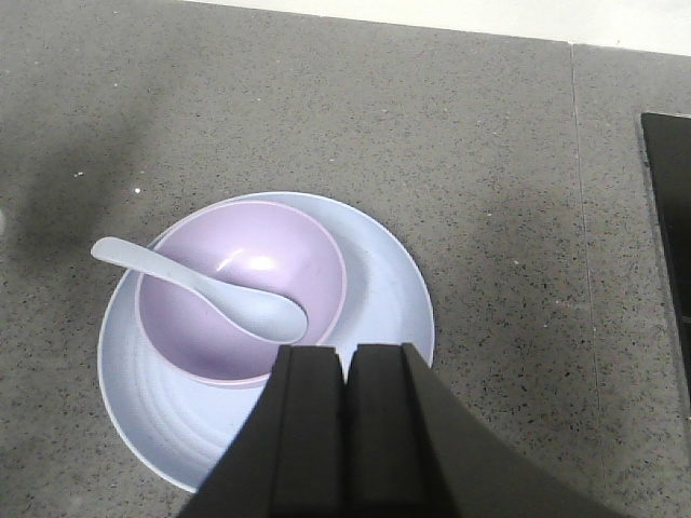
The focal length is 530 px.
Camera distance of point (271,338)?
0.368 m
Is point (357,42) nearer to the camera than point (227,405), or the other way round?
point (227,405)
I want the depth gap: how far behind point (147,205) is point (336,92)?
0.082 m
